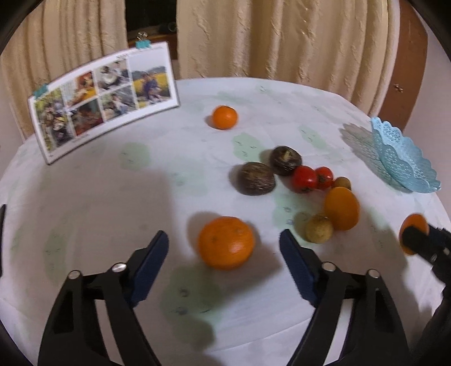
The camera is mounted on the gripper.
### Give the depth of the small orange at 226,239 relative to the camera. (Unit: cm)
The depth is 10.7 centimeters.

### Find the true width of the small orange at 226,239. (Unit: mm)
About 38 millimeters.

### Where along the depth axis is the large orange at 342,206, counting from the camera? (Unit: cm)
Somewhere near 13.2 centimeters.

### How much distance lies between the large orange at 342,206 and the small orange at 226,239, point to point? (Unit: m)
That's roughly 0.111 meters.

